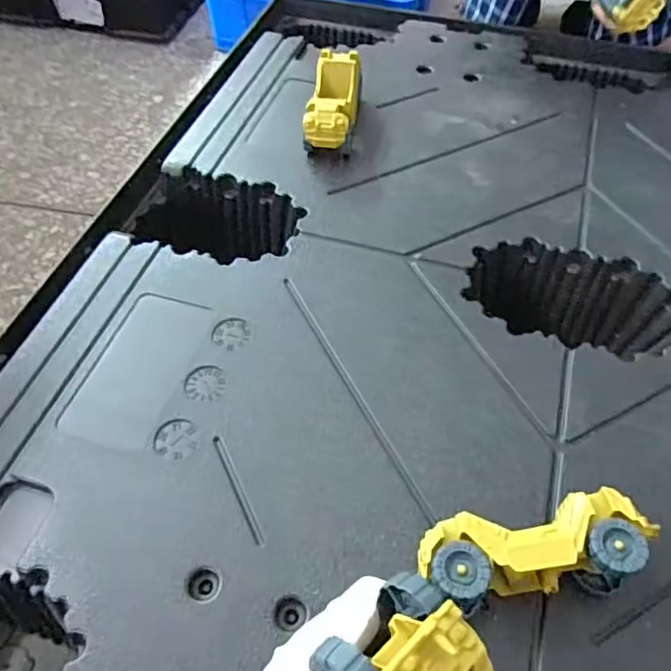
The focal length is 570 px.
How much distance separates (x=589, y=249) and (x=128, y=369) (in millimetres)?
500

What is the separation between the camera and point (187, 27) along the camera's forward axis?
115.0cm

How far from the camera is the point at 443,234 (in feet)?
2.10

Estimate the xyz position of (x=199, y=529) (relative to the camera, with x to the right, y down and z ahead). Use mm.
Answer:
(-108, 155, 457)

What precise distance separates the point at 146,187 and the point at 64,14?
67.2cm

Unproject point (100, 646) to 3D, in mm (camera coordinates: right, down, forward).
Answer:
(-169, 225, 412)

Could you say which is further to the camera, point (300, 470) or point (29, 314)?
point (29, 314)

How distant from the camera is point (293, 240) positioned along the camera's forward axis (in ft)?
2.10

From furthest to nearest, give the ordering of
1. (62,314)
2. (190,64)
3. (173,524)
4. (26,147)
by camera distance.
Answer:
(190,64) → (26,147) → (62,314) → (173,524)

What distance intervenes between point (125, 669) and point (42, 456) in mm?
194

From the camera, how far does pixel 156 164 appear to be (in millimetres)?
735

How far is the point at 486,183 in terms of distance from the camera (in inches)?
26.77

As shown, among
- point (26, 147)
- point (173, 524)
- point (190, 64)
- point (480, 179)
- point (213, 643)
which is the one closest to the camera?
point (213, 643)

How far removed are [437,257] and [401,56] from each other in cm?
40.4

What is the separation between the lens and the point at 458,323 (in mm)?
565

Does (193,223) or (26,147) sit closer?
(193,223)

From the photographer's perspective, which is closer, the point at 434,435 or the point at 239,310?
the point at 434,435

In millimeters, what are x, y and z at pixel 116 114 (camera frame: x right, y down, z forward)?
(-379, -383, 1012)

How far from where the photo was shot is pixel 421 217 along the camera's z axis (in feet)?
2.13

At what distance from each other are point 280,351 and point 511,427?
0.23 metres

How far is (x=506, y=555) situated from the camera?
383 mm

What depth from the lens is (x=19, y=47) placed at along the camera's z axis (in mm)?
1150

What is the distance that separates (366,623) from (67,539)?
0.29 meters
